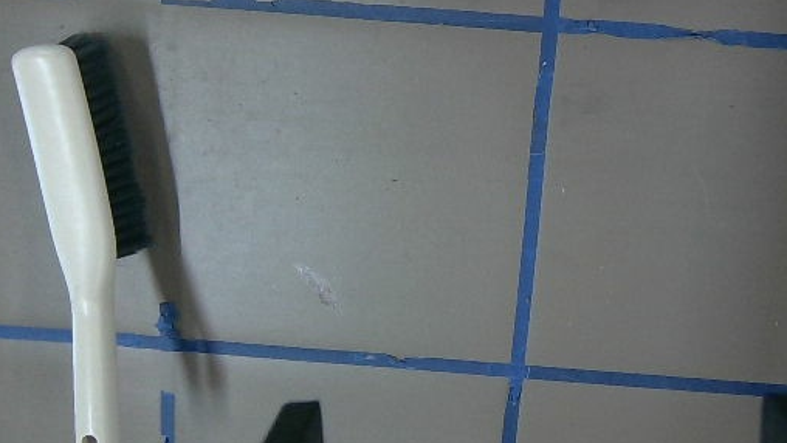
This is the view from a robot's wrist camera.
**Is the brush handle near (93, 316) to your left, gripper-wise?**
Yes

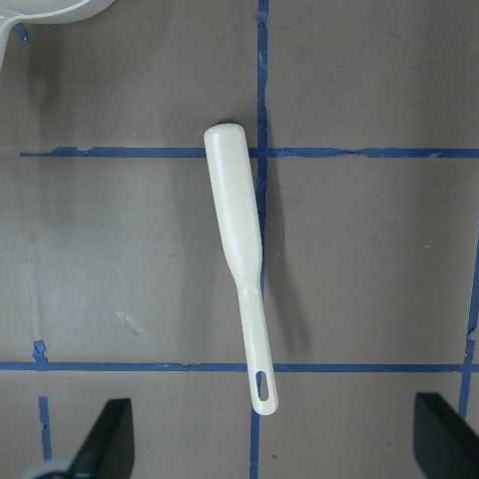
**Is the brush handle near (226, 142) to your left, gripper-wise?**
Yes

